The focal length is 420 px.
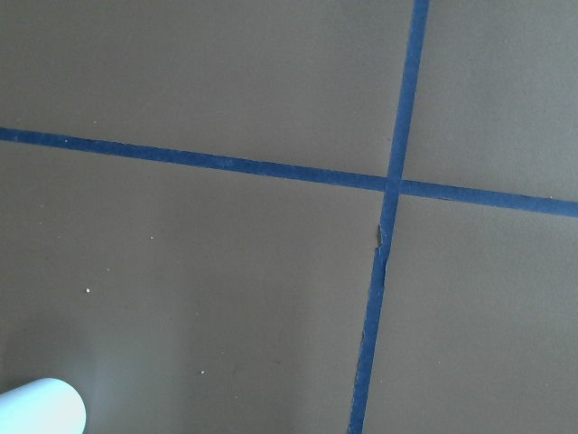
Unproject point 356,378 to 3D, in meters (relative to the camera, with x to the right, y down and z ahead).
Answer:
(0.048, 0.119, 0.304)

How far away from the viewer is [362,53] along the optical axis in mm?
295

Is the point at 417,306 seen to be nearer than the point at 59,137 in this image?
Yes

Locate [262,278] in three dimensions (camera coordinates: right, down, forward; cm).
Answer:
(-2.1, 4.6, 30.8)

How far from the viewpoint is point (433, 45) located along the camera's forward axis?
11.41 inches

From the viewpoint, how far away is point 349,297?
0.303 m

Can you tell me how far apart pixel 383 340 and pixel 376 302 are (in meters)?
0.028

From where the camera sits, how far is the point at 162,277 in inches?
12.45

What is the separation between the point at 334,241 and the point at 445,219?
0.079 meters

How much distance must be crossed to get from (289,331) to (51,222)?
0.201 metres

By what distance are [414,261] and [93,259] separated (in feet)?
0.791

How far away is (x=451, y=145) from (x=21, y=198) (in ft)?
1.069

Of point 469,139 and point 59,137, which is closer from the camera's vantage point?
point 469,139

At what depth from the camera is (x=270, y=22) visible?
0.986 feet

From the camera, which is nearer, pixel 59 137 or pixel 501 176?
pixel 501 176

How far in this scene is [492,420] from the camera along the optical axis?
29.6cm

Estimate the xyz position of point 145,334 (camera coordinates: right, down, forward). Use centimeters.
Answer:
(-11.0, 9.1, 31.9)

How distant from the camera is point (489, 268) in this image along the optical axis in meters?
0.292

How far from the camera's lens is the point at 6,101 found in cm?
32.3

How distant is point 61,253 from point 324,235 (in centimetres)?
20.4

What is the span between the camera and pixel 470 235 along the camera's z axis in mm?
292
